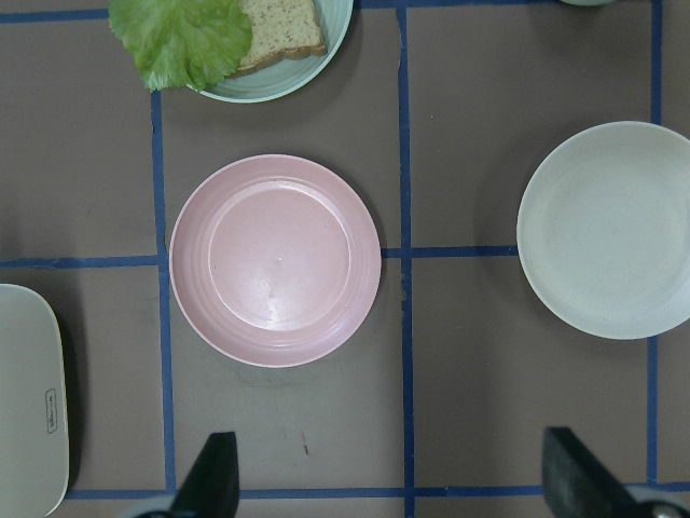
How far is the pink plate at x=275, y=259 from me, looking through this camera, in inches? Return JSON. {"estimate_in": 19.6}
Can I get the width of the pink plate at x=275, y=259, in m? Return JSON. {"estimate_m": 0.203}
